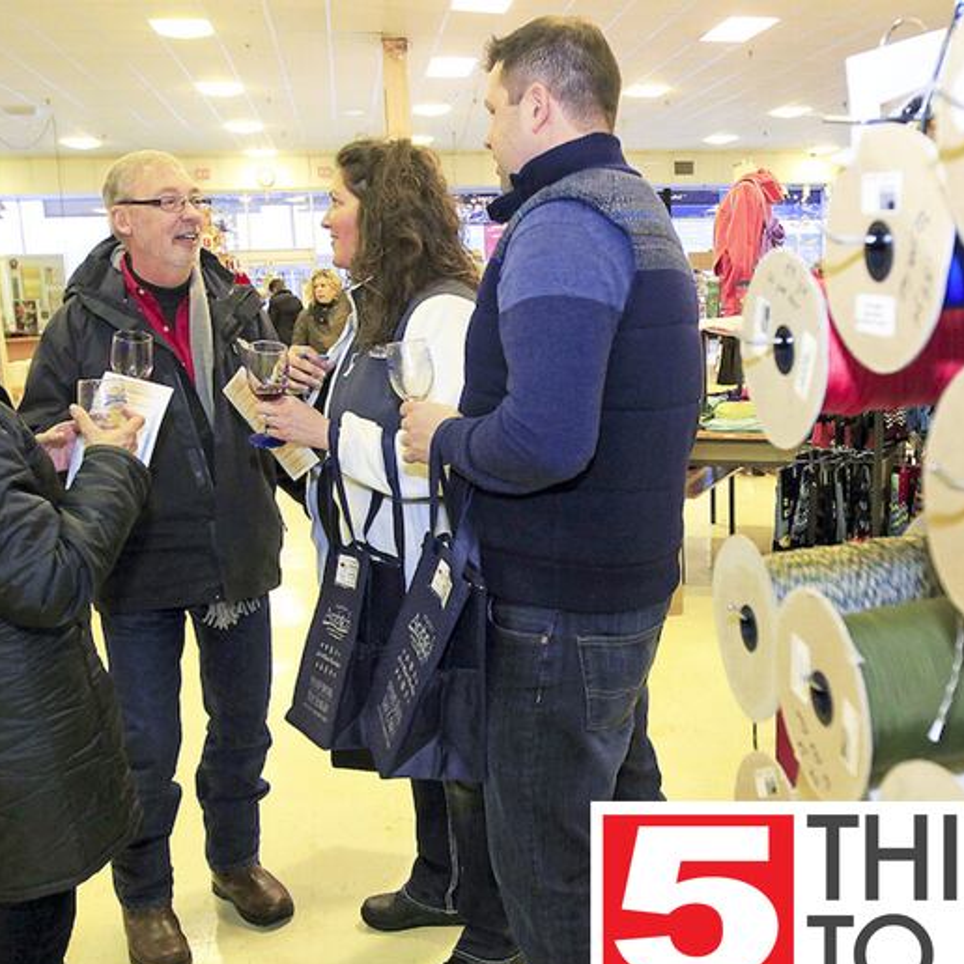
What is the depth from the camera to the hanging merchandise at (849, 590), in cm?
90.4
